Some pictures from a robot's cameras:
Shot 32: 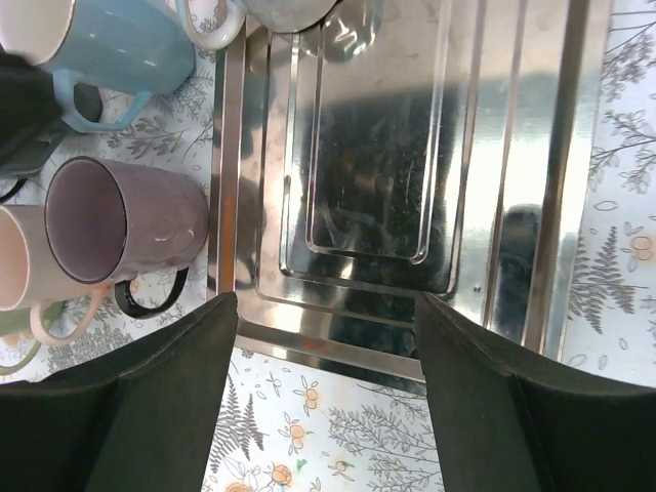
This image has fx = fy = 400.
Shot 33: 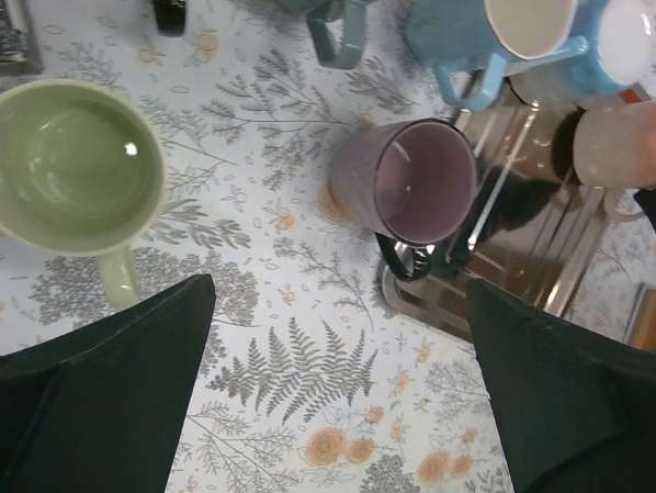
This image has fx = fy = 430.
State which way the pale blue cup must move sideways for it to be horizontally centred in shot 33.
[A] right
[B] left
[B]
